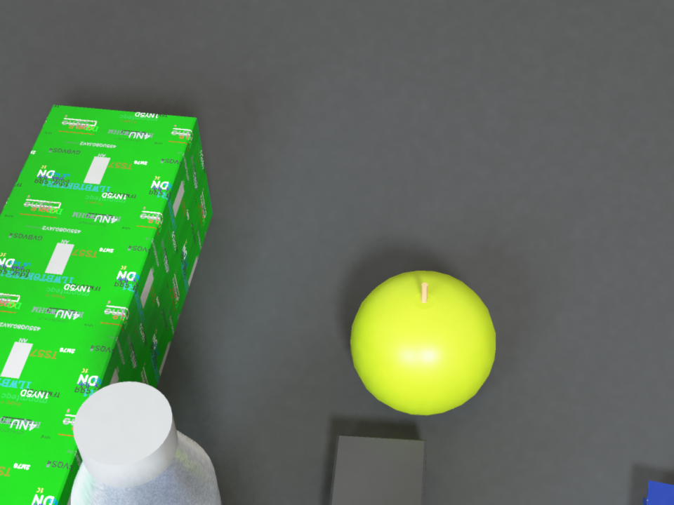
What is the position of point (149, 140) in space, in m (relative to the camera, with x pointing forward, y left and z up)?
(0.539, 0.085, 0.051)

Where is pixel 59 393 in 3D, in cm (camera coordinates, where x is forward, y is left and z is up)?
(44.9, 10.5, -5.3)

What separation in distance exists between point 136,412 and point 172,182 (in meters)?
0.178

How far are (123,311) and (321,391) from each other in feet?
0.333

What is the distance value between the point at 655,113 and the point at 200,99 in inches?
9.73

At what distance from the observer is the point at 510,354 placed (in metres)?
0.535

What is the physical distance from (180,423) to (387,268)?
0.126 meters

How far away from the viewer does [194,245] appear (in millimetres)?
569

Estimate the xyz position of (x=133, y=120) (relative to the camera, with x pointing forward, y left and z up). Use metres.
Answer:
(0.548, 0.094, 0.061)

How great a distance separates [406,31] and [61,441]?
35.2cm

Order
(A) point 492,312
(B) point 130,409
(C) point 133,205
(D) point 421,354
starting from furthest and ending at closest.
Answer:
1. (A) point 492,312
2. (C) point 133,205
3. (D) point 421,354
4. (B) point 130,409

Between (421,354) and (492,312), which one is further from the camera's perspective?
(492,312)

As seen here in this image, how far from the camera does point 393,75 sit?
664mm

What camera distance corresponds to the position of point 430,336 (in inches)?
18.76

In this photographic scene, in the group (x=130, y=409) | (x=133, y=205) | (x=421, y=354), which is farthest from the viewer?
(x=133, y=205)

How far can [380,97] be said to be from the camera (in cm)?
65.2

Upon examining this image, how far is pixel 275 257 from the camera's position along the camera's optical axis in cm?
57.8

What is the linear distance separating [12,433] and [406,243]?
222mm

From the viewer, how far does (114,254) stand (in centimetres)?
49.4

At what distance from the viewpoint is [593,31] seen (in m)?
0.683

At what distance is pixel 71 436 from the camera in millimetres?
436

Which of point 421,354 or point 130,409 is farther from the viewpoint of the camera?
point 421,354
